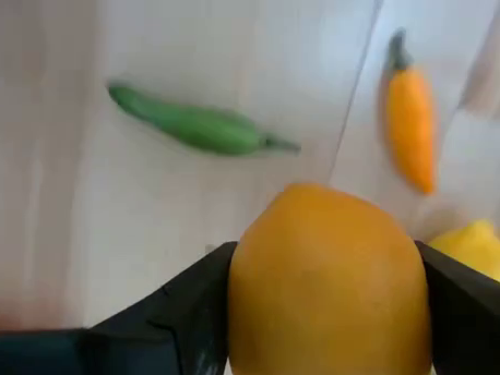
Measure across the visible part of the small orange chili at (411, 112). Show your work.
Real span ≈ 1.7 cm
Opposite edges: (387, 112), (432, 112)
Span in pixels = 432 − 387 = 45 px
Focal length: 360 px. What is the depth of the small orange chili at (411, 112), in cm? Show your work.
Distance from the camera = focal length × real span ÷ span in pixels = 360 × 1.7 ÷ 45 = 13.6 cm
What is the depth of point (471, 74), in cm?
14.0
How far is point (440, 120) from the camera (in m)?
0.145
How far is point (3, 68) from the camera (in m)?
0.118
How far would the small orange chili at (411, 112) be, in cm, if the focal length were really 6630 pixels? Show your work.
Distance from the camera = focal length × real span ÷ span in pixels = 6630 × 1.7 ÷ 45 = 250.5 cm
